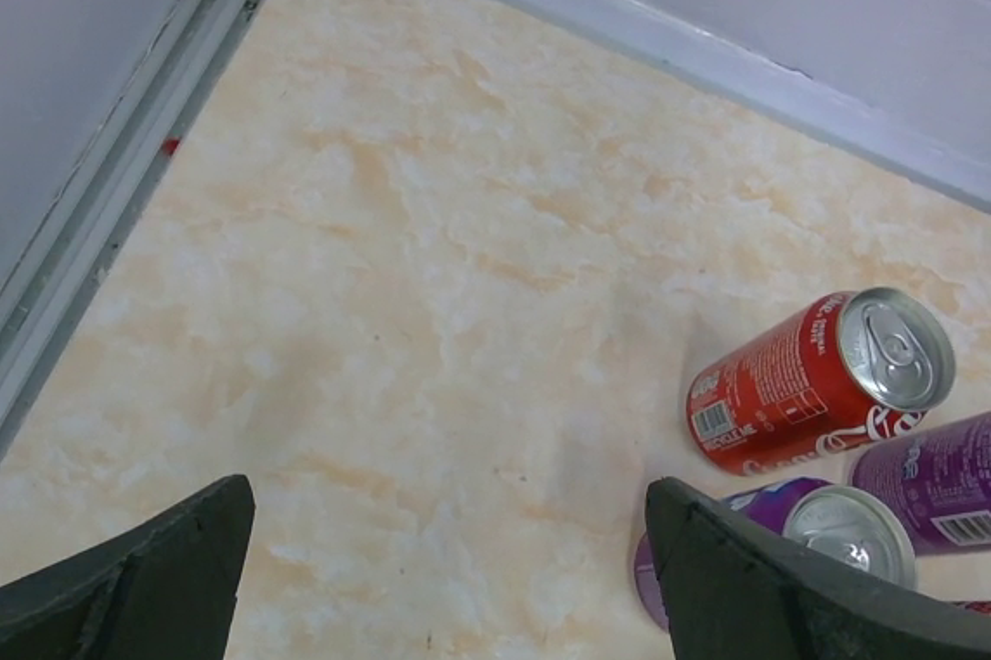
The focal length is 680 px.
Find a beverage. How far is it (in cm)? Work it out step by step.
Position in the image: (854, 368)
Edges: (798, 312), (838, 451)
Size in the image = √((838 - 798)² + (451 - 312)²) = 145 px
Real size ≈ 6.2 cm
Depth = focal length · real size / size in the image = 680 · 6.2 / 145 = 29.1 cm
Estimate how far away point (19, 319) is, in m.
0.335
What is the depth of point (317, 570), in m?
0.313
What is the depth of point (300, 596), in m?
0.308
